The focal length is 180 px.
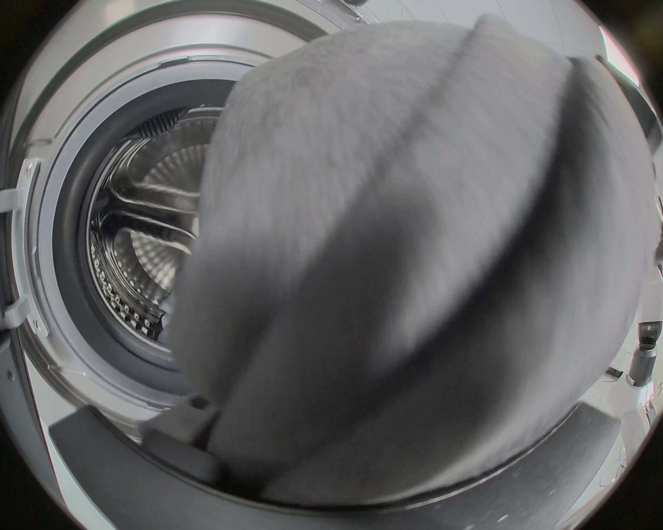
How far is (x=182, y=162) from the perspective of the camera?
0.261 m

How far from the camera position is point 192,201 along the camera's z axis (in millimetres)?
289

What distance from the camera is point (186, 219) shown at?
0.293 m

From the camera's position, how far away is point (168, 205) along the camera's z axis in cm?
26.6

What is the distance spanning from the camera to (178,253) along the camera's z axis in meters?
0.303
